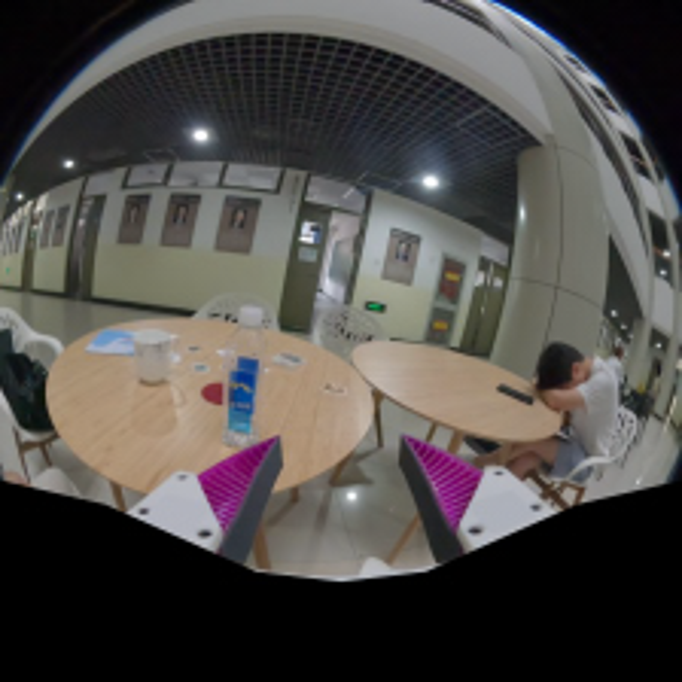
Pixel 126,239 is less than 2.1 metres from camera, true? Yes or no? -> No
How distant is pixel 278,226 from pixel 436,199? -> 2.48 metres
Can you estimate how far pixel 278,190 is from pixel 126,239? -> 2.74 metres
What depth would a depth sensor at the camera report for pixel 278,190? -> 3.48 metres
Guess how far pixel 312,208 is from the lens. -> 3.74 metres
